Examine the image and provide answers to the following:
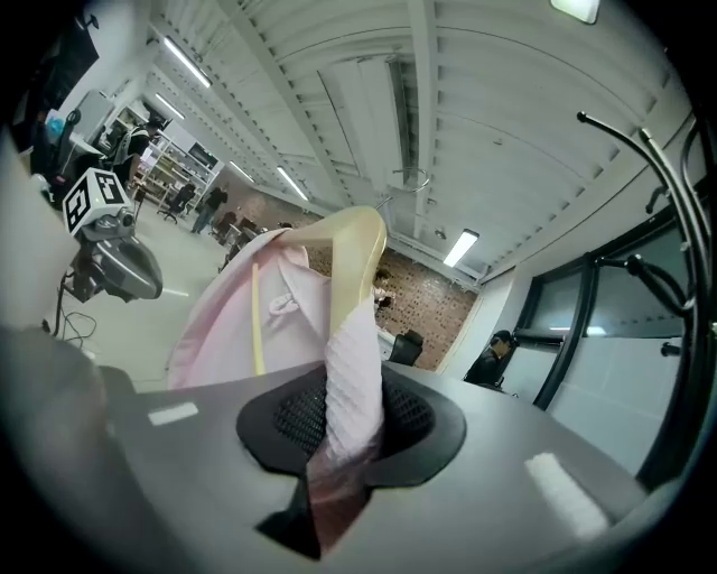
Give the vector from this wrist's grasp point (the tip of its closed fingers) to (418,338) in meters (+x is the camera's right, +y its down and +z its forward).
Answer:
(0.955, 0.873, 2.348)

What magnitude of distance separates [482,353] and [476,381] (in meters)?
0.286

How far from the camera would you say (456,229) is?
247.1cm

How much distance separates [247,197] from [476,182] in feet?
20.705

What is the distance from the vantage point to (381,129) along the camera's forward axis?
4.152ft

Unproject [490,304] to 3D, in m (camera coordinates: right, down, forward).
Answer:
(2.125, 0.415, 2.278)

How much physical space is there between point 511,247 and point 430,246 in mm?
1467

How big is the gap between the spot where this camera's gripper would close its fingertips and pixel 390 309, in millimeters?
3548

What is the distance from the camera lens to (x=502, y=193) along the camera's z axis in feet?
4.543

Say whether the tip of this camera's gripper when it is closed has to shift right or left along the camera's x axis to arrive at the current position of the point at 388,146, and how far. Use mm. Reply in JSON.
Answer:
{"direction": "right", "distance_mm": 316}

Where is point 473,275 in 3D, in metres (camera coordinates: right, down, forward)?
(2.209, -0.062, 2.847)

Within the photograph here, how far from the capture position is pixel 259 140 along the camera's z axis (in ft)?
8.944

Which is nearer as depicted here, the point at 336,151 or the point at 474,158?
the point at 474,158

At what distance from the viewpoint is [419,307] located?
132.69 inches

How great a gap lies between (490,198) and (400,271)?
2.311m

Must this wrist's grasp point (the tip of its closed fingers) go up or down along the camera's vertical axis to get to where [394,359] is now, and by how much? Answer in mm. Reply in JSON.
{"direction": "down", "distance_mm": 1175}

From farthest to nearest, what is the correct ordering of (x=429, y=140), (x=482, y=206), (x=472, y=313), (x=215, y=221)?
(x=215, y=221), (x=472, y=313), (x=482, y=206), (x=429, y=140)

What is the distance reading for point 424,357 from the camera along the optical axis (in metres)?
3.119

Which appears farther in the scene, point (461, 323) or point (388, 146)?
point (461, 323)

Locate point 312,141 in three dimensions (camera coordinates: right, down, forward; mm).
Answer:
(-716, -2159, 2188)

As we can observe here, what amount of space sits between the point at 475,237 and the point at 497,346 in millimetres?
1226

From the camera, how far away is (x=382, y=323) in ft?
11.500

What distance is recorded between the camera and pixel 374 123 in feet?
4.057

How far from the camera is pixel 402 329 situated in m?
3.367

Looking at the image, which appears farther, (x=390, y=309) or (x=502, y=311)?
(x=390, y=309)

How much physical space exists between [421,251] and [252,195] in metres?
5.522

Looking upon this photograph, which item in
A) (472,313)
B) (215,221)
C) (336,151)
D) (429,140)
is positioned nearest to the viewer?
(429,140)
